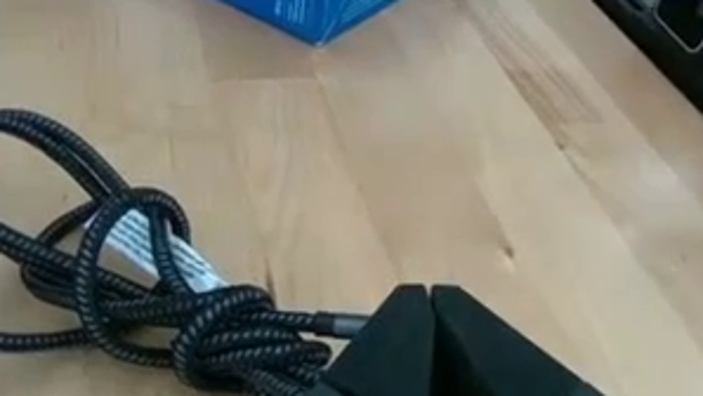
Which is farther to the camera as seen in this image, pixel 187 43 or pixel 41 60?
pixel 187 43

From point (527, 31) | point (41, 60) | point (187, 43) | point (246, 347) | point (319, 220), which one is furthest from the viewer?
point (527, 31)

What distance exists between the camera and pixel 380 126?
0.327 metres

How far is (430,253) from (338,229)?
0.111ft

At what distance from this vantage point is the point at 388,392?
72 mm

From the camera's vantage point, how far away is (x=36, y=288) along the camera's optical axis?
227 millimetres

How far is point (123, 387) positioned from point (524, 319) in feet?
0.427

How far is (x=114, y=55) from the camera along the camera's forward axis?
0.335 meters

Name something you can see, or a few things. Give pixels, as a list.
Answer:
- black braided USB-C cable [53,262]

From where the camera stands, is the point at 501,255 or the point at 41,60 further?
the point at 41,60

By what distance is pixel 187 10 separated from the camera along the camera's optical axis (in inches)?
14.71

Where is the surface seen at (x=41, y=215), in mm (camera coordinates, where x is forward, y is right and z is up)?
(257, -105, -6)

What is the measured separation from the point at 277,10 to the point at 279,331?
0.691 ft

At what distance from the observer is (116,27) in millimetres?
352

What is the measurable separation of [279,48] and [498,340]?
0.963 feet

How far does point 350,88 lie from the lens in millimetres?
346

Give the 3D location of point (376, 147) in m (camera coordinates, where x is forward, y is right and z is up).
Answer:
(0.316, 0.010, 0.021)

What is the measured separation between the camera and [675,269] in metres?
0.288
